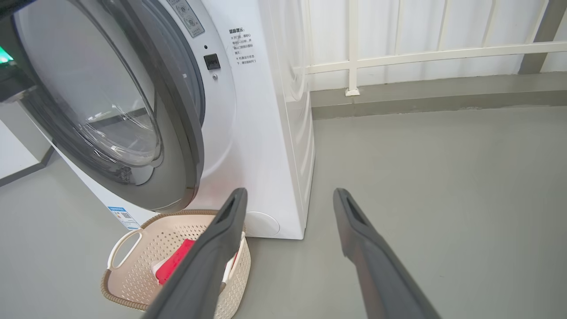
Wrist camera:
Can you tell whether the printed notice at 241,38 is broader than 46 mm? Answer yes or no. No
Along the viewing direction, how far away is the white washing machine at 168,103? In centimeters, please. About 26.2 cm.
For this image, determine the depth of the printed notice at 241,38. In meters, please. I'd say 0.311 m.
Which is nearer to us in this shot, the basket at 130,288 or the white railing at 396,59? The basket is nearer.
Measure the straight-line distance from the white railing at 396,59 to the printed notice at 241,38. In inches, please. Around 44.7 in, point to point.
